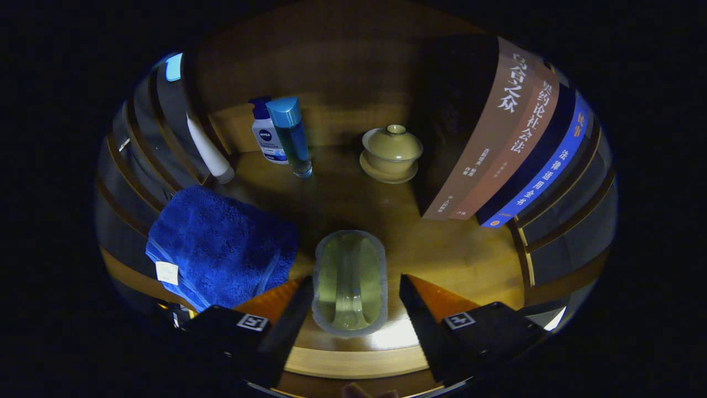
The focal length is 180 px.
Of the wooden countertop @ (458,254) and point (237,251), which lies nearer to the camera? (Use "n/a" if it's out of view.)
Answer:
Point (237,251), by the look of it.
Give a pixel on the white pump bottle, and its distance along the optical axis in mm. (Use "n/a" if it's out of view.)
Answer:
(266,138), 235 millimeters
Please report the distance between the lens and the folded blue towel. (Unit: mm)
(Use "n/a" if it's out of view.)
Answer:
Roughly 138 millimeters.
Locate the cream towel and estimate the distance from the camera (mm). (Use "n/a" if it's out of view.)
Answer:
n/a
Estimate the camera's range to the lidded tea bowl. (Unit: mm)
(Use "n/a" if it's out of view.)
Answer:
Close to 218 millimeters.
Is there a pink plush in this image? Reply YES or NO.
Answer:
NO
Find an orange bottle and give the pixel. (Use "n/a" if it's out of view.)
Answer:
n/a
